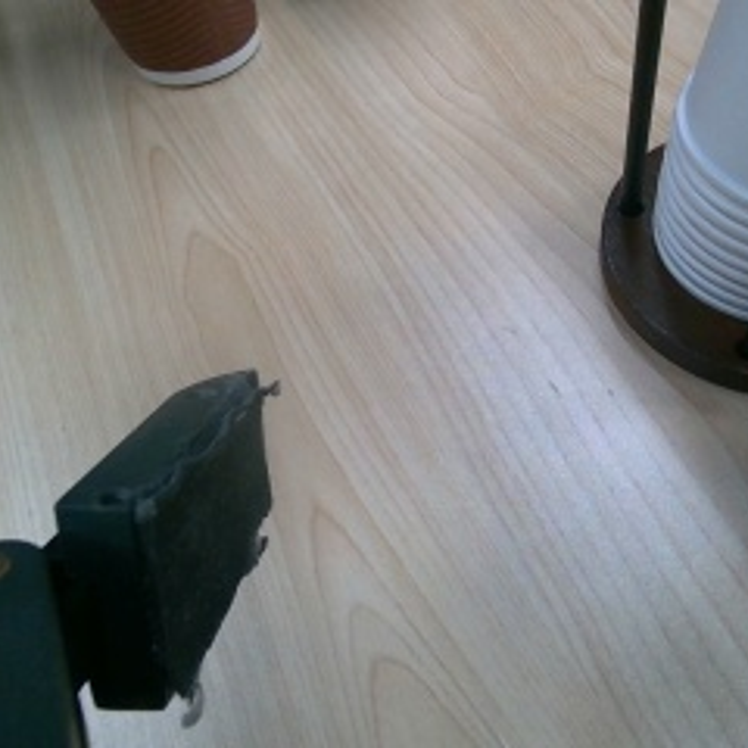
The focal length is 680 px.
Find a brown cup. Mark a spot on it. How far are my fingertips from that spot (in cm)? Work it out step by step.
Where the fingertips would meet: at (509, 413), depth ≈ 11.2 cm
Brown cup: at (188, 38), depth ≈ 29.3 cm
Ahead = object depth − fingertip depth = 29.3 − 11.2 = 18.1 cm
Right of the fingertips ≈ -12.5 cm
Down from the fingertips ≈ -15.2 cm
Total distance = √(ahead² + right² + down²) = √(18.1² + (-12.5)² + (-15.2)²) = 26.7 cm
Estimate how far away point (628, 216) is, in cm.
22.7
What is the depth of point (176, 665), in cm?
6.9
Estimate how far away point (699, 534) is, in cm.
18.2
